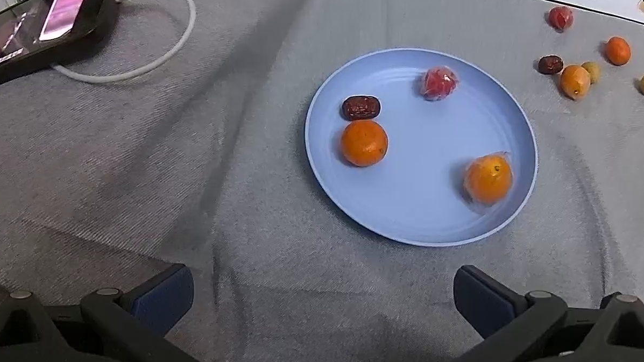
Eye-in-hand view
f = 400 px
Not the length, the width: how wide is the orange fruit @ (362,141) in m? Roughly is fine. Just the number. -> 0.04
Give me the range from the camera to the charging phone @ (63,24). Measure in m. Roughly is fine. Just the number. -> 0.18
Let me know the depth of the blue plate @ (413,199). Measure in m. Roughly is fine. Just the number. -> 0.32
Tell me how far into the scene the orange fruit @ (362,141) sits, measured from the camera. Measure in m. Roughly is fine. Just the number. -> 0.31
